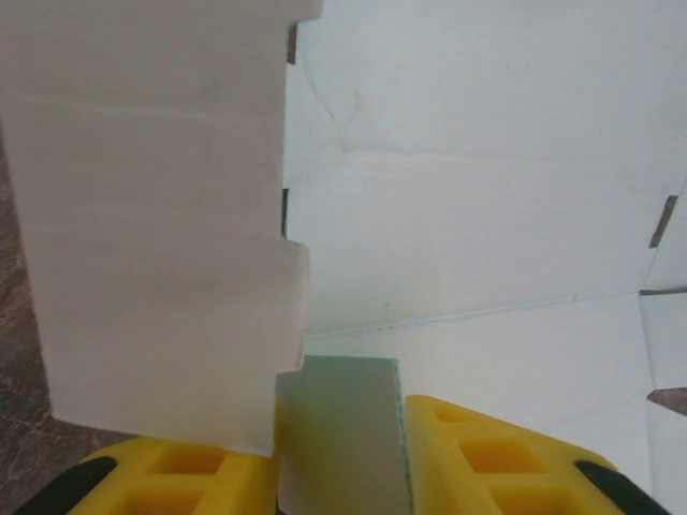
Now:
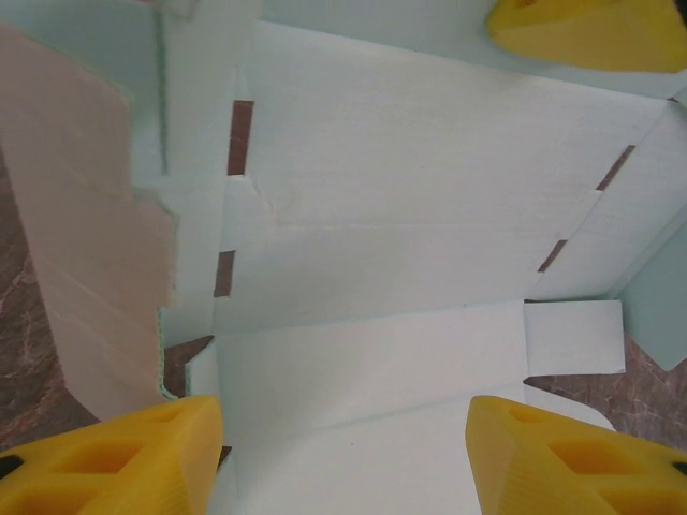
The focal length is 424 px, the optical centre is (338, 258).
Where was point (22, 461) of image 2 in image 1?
on the gripper
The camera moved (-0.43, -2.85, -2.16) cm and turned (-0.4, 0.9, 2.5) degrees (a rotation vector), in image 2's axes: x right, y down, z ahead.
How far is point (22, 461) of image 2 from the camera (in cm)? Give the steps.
Same point in image 1: it moves with the camera, so can't triangulate
Estimated depth ≈ 6.3 cm
